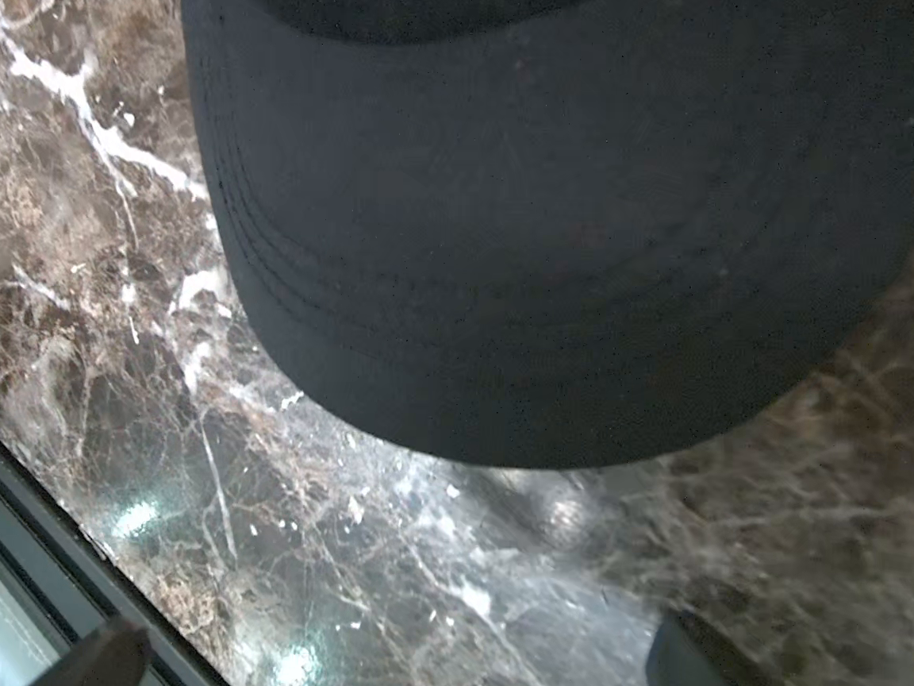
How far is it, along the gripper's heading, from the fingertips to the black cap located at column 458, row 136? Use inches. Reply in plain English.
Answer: 2.4 inches ahead.
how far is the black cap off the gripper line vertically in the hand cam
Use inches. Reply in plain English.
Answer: Move 2.9 inches up.
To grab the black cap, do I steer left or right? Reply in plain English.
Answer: Right, no doubt.
